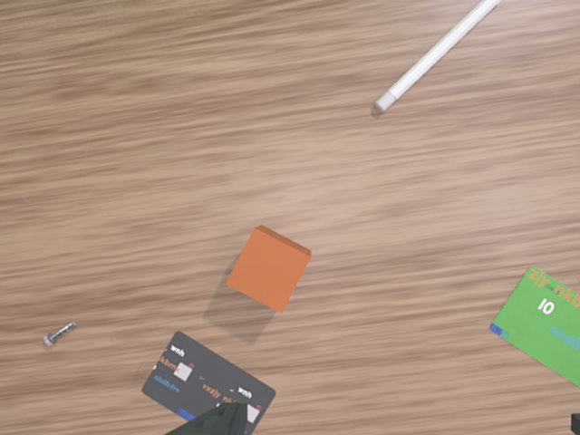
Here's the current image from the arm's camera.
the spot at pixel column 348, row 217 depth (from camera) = 32.3 centimeters
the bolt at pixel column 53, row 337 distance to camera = 33.1 centimeters
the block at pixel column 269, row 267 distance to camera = 28.7 centimeters
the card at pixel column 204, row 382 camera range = 33.2 centimeters
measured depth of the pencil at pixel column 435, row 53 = 30.9 centimeters
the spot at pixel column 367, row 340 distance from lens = 32.6 centimeters
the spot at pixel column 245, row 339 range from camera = 33.0 centimeters
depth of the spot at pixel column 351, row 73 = 32.0 centimeters
